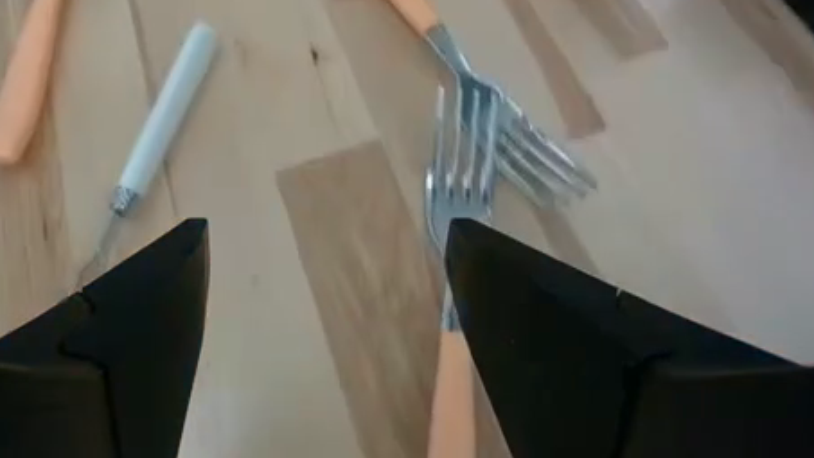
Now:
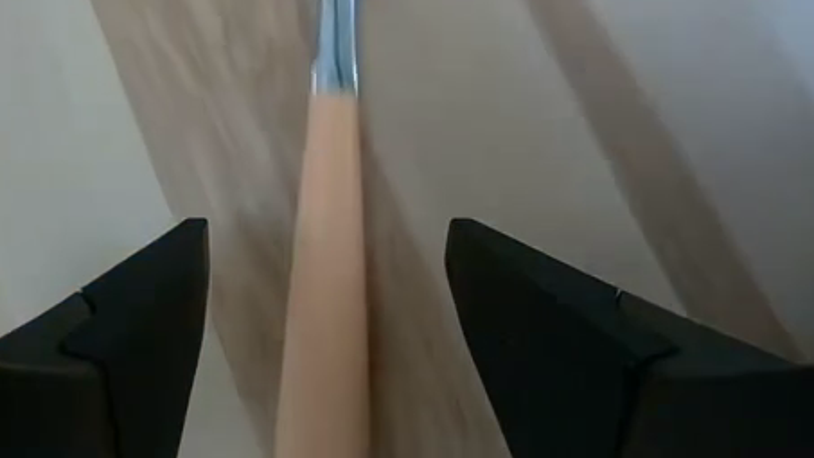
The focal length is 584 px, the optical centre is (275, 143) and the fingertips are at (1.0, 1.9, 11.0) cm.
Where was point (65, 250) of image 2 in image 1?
[275, 418]
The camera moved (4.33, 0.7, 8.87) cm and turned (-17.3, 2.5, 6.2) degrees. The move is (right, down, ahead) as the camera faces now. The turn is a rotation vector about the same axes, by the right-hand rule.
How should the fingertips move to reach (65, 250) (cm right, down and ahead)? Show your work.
Match in image 1: (275, 418)
Lens distortion: small
With the camera's turn undone = (275, 418) rotated by (17.3, -2.5, -6.2) degrees = (269, 224)
Parallax in x = 269 - 65 = 204 px
Pixels from centre = 269 - 275 = -6 px
Depth = (focal length · move right - pixels from centre · move ahead) / parallax = (584 · 4.33 - (-6) · 8.87) / 204 = (2528.72 - (-53.22)) / 204 = 2581.94 / 204 = 12.7 cm
Right of the camera = (x - centre x) · depth / focal length = (65 - 275) · 12.7 / 584 = -4.6 cm
Down from the camera = (y - centre y) · depth / focal length = (250 - 143) · 12.7 / 584 = 2.3 cm
From the fingertips = (right, down, depth) - fingertips = (-4.6, 2.3, 12.7) - (1.0, 1.9, 11.0) = (-5.6, 0.4, 1.7) cm
If I closed now, would that point be between the fingertips? no
